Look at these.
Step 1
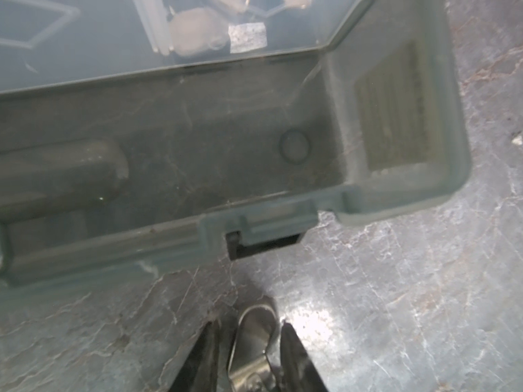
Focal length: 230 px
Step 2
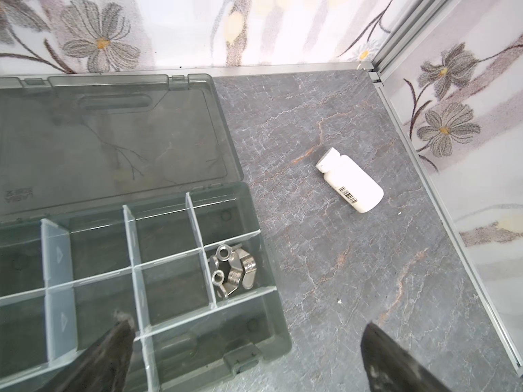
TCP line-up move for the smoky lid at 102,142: left 19.4 cm; up 1.6 cm
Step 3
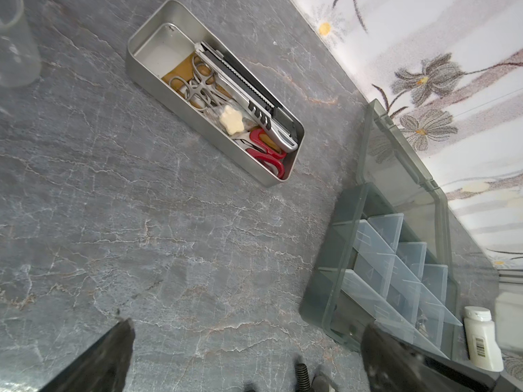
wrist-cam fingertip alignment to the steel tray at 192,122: left 5.4 cm; up 5.1 cm
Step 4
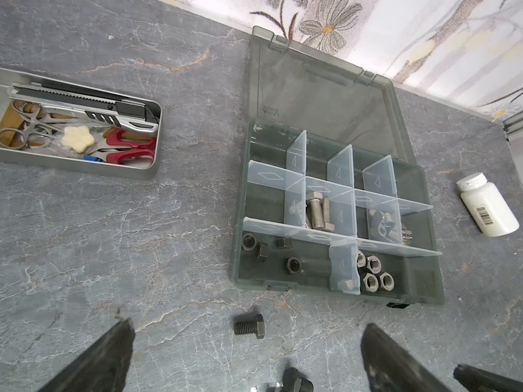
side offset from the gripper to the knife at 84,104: left 18.0 cm
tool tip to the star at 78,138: 27.0 cm
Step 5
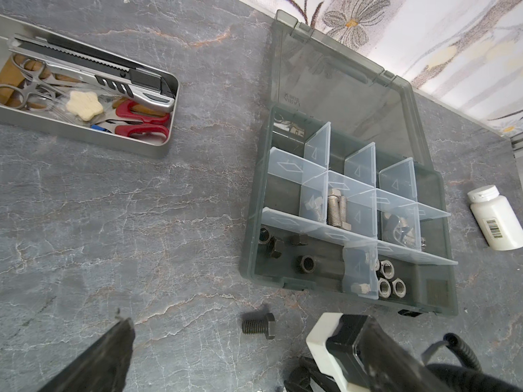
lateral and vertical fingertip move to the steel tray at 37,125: left 19.2 cm; up 5.3 cm
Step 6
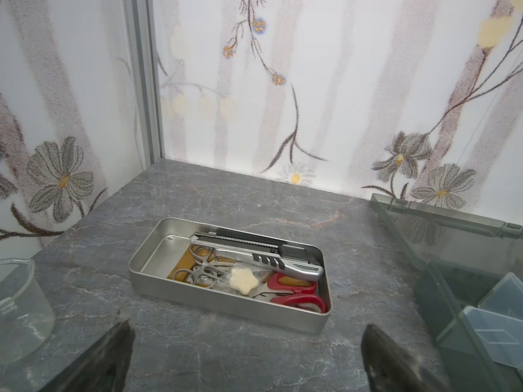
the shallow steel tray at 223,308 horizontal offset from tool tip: left 2.0 cm
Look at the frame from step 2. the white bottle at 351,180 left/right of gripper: right
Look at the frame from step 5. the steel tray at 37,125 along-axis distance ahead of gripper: 15.7 cm
